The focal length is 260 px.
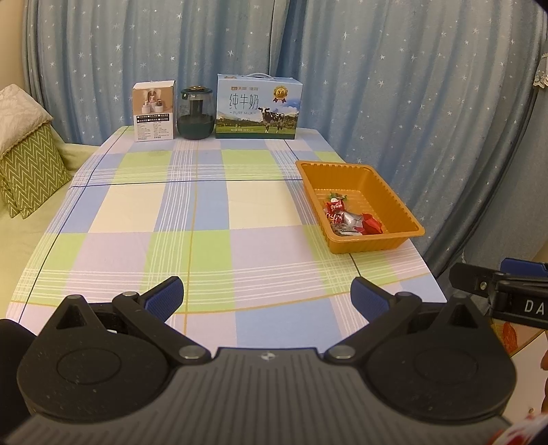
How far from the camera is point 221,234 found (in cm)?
47.2

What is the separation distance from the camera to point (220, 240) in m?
0.46

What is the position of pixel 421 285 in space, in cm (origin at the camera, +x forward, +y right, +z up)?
(41.2, 29.2, -13.2)

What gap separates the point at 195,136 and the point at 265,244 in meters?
0.50

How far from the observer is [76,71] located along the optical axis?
0.90m

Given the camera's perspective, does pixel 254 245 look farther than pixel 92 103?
No

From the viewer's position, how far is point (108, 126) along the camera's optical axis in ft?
3.75

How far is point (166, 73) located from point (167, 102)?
1.240 ft

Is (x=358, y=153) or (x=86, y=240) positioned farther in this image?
(x=358, y=153)

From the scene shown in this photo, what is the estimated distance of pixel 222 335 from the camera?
0.32 m

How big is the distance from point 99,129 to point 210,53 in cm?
77.7

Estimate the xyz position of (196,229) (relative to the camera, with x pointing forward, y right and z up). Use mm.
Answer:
(475, -134, -24)

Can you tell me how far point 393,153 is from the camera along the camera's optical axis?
108.3 cm

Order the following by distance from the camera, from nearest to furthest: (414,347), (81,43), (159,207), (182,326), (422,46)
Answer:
(414,347) < (182,326) < (159,207) < (422,46) < (81,43)

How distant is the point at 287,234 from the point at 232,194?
16.7 centimetres

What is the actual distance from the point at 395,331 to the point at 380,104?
1.08 meters

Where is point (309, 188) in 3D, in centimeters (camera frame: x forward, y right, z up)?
(51.2, 8.6, 5.7)

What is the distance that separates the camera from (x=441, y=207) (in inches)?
42.63

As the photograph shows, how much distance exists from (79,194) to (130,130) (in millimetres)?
413

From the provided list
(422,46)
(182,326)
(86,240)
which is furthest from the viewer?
(422,46)

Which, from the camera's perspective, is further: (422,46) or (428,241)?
(428,241)

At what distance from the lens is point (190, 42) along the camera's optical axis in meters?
0.84

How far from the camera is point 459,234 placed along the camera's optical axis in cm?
116.9
